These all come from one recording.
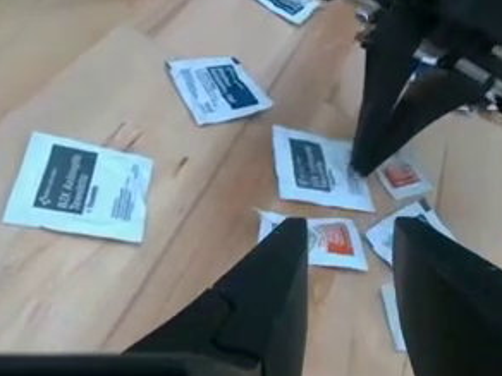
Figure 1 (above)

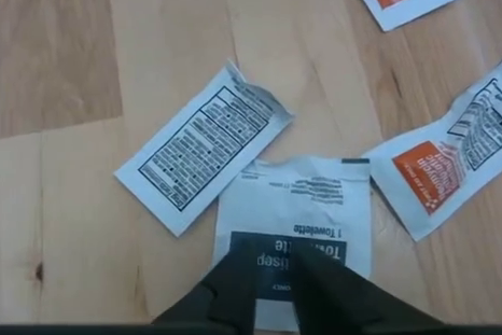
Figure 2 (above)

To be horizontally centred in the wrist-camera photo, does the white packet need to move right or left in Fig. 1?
right
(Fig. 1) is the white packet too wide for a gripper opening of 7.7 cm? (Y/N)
N
